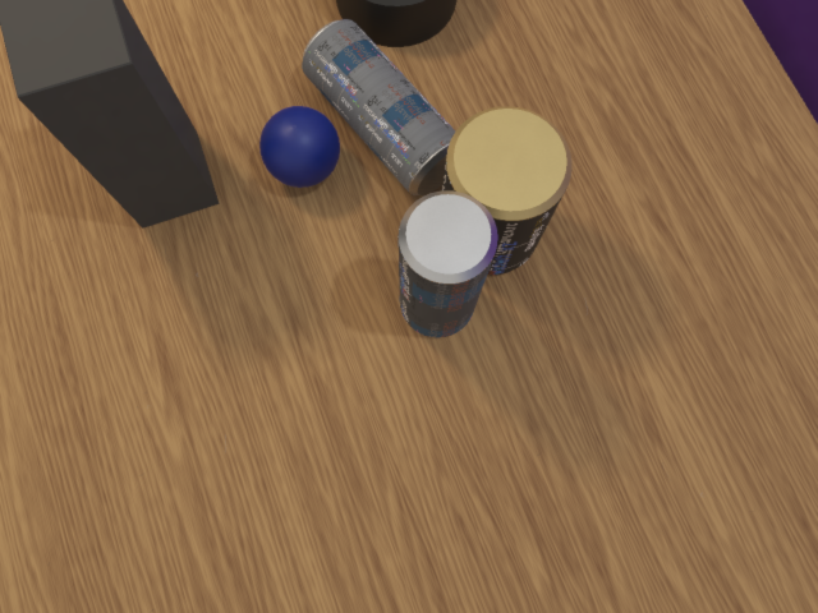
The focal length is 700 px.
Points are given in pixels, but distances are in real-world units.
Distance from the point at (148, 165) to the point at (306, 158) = 10.1 centimeters
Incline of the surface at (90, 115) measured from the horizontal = 90°
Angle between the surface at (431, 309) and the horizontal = 90°
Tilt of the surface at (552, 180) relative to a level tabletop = 0°
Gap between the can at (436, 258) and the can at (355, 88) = 4.9 centimeters
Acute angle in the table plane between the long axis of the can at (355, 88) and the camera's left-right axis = 51°
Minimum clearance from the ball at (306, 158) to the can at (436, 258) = 9.0 centimeters
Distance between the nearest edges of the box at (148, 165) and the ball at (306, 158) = 4.1 centimeters
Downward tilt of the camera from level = 74°
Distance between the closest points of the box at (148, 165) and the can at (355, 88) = 9.0 centimeters
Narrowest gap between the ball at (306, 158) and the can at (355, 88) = 1.2 centimeters
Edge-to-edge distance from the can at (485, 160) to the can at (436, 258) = 0.4 centimeters
